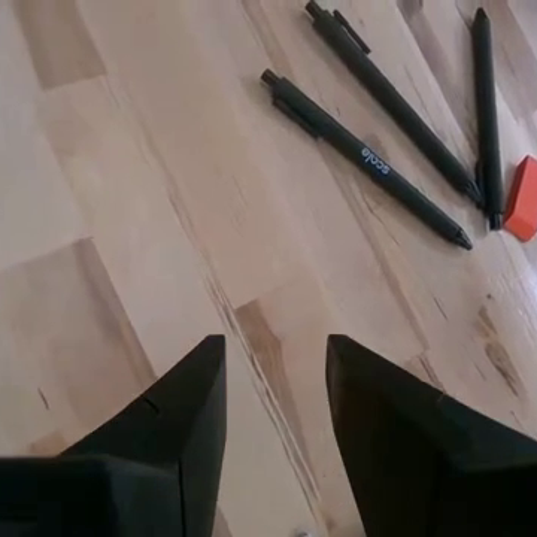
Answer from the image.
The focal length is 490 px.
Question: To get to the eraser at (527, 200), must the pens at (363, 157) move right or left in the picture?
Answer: Right.

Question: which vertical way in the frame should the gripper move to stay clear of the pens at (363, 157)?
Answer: Down.

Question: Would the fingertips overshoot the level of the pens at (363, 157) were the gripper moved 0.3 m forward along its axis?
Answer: Yes.

